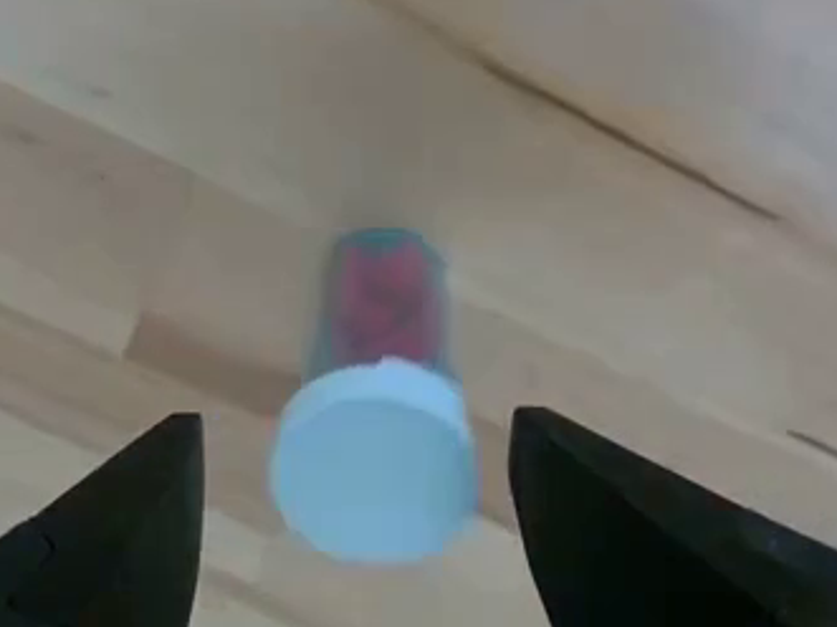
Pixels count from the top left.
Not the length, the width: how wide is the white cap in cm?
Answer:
2.4
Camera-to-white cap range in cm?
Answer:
9.8
